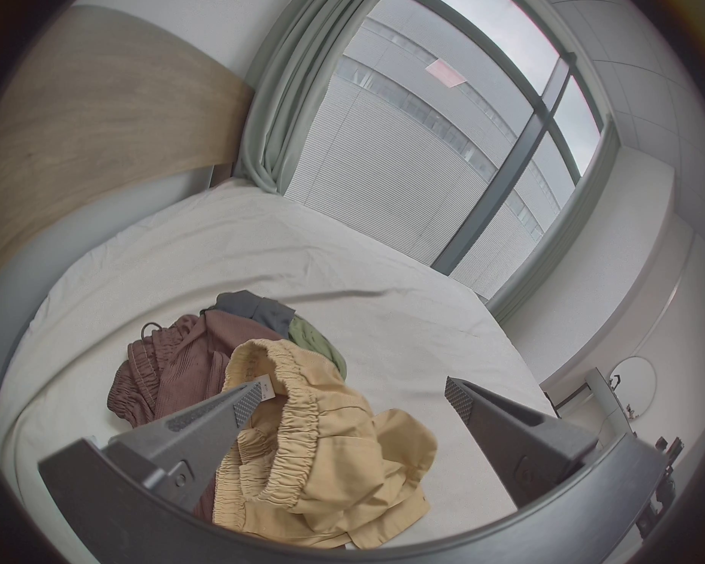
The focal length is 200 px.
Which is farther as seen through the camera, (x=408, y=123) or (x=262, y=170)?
(x=408, y=123)

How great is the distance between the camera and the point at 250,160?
795mm

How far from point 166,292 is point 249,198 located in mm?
641

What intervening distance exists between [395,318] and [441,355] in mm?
188

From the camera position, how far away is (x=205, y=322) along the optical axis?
0.781 feet

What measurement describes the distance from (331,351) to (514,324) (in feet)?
7.49

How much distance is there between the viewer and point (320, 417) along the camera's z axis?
13.6cm

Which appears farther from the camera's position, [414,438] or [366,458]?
[414,438]

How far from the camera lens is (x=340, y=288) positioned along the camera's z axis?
57.8cm

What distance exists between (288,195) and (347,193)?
0.37m

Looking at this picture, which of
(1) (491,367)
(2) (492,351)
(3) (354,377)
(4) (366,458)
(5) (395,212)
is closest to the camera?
(4) (366,458)

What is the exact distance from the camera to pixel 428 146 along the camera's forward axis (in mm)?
1072

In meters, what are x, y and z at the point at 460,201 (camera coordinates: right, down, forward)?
(0.815, -0.610, 1.321)

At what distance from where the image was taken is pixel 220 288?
1.136 ft

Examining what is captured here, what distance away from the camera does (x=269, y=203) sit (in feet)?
2.75

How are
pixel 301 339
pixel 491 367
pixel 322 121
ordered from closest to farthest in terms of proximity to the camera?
pixel 301 339
pixel 491 367
pixel 322 121

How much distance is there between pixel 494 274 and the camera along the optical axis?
1.60m

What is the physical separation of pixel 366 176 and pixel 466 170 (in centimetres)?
75.0

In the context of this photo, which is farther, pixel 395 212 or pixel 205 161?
pixel 395 212

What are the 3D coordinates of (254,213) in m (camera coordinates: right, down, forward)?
(-0.374, -0.264, 0.682)

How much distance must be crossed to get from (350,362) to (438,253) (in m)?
1.44

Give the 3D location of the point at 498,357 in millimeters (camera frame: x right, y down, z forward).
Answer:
(705, 362, 783)

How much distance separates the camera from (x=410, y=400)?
377 mm
